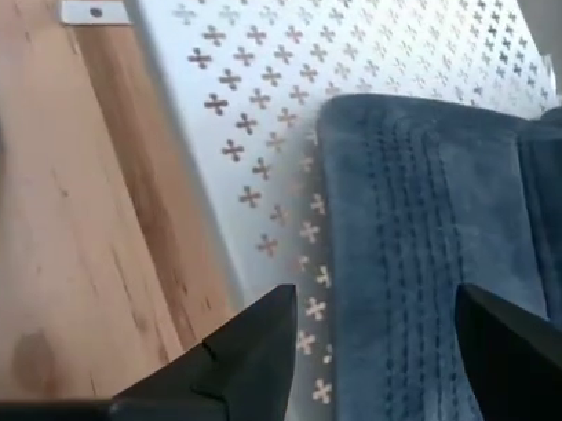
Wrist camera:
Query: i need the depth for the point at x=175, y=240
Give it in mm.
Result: Around 269 millimetres.
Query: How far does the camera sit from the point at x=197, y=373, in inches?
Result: Around 2.5 inches.
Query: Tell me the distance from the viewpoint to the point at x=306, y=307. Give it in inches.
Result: Around 5.6 inches.
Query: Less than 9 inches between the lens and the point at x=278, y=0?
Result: Yes.
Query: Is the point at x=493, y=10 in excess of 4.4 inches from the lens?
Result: Yes.
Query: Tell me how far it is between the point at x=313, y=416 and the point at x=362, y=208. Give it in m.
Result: Around 0.065 metres.
